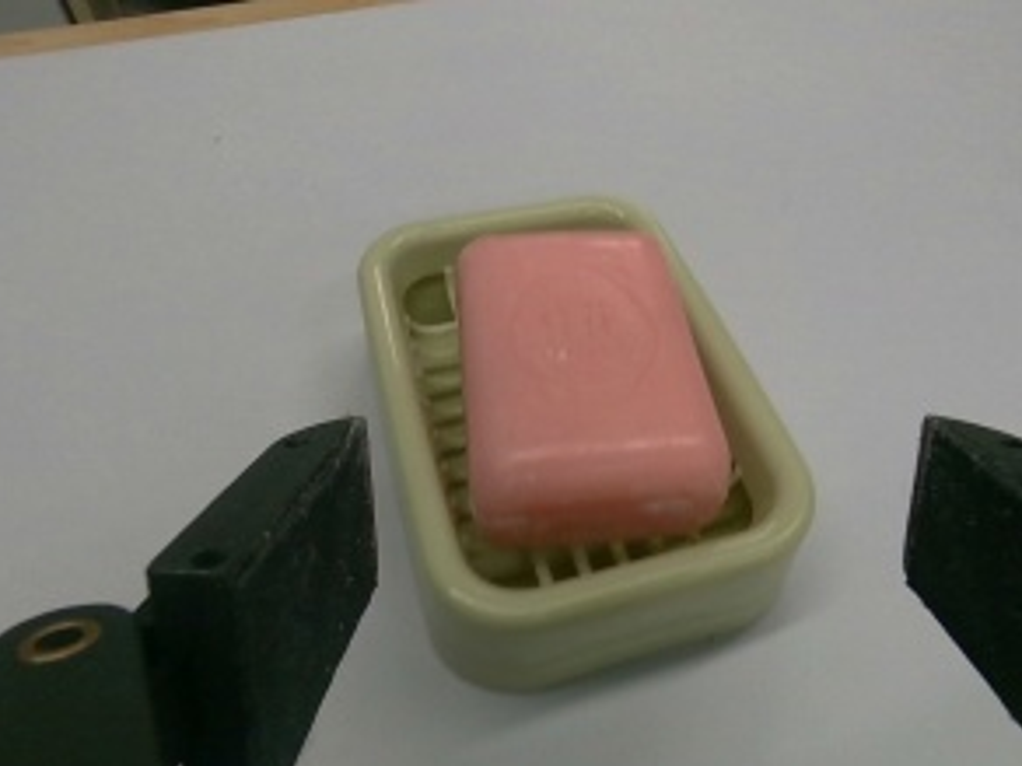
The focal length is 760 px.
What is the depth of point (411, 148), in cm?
28.8
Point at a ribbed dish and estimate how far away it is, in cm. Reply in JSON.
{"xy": [607, 620], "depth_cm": 15.0}
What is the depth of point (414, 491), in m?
0.158
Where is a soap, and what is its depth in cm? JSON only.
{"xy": [589, 383], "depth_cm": 16.1}
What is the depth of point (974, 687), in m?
0.169
